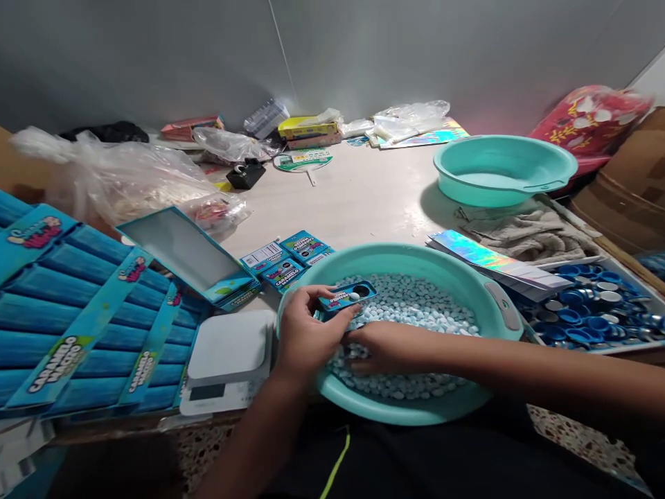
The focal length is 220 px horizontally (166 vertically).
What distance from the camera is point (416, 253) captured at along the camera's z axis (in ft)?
1.267

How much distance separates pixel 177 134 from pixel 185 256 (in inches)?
32.37

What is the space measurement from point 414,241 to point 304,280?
0.972ft

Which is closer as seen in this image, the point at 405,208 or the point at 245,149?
the point at 405,208

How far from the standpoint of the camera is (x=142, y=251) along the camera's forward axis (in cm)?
32.4

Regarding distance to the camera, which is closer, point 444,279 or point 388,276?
point 444,279

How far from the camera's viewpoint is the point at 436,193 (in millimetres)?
610

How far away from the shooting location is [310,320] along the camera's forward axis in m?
0.260

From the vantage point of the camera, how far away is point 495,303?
29.8 cm

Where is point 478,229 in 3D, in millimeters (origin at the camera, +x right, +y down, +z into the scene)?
(344, -63, 499)

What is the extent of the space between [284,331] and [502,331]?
277 millimetres

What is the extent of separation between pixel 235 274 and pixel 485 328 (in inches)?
17.49

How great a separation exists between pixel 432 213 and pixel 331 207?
28.4 cm

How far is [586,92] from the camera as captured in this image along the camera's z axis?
0.767 meters

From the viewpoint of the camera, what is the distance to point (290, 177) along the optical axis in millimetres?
782

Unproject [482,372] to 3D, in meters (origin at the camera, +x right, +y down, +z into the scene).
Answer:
(0.154, 0.167, 0.220)

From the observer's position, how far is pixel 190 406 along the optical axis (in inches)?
13.88

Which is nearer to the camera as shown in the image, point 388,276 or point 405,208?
point 388,276

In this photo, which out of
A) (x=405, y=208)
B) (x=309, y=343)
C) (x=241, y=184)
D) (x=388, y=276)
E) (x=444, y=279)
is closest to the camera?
(x=309, y=343)

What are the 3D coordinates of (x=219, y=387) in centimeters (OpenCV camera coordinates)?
(-17.8, 28.8, 36.4)

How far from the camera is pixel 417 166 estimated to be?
72.6 cm

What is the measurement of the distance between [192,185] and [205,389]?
659 millimetres

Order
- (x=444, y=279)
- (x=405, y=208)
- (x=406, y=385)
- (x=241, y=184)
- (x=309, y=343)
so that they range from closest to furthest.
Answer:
(x=309, y=343)
(x=406, y=385)
(x=444, y=279)
(x=405, y=208)
(x=241, y=184)
